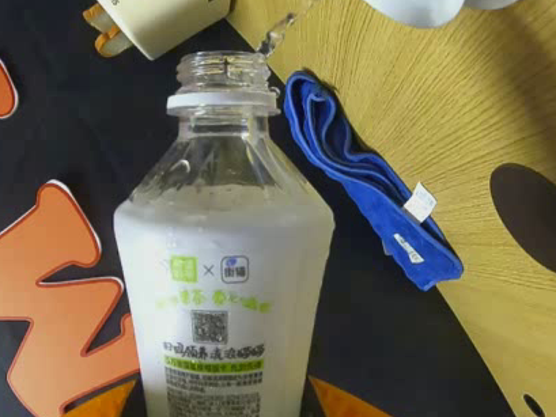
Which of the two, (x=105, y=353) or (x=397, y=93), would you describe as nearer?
(x=397, y=93)

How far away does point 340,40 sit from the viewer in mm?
345

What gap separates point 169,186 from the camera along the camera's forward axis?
3.71 inches

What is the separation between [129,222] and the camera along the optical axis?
91mm

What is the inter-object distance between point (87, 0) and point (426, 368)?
0.850 m

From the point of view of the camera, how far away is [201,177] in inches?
3.74

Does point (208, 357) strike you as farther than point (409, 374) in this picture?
No

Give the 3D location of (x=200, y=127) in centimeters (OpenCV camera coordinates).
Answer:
(-1.8, -2.2, 10.0)

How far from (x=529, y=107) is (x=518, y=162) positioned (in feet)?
0.171

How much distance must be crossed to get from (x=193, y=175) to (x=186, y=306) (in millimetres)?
33

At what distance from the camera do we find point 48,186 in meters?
0.595

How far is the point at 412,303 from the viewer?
607 mm

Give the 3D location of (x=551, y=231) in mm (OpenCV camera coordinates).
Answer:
(179, 17, 242)

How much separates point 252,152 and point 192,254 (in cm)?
3.1

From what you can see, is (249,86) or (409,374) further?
(409,374)

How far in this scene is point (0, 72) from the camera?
1.956 feet

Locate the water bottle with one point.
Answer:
(223,303)

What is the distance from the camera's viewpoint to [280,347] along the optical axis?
0.096 m
